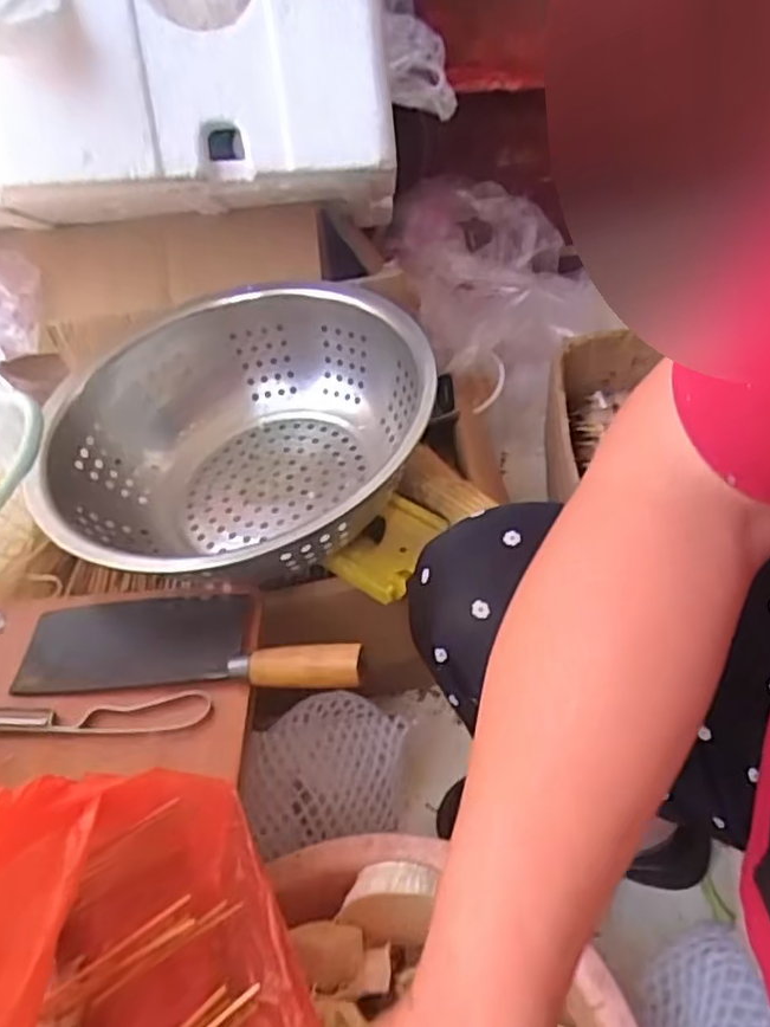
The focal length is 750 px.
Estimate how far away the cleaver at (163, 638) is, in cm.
58.8
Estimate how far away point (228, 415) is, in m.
0.643
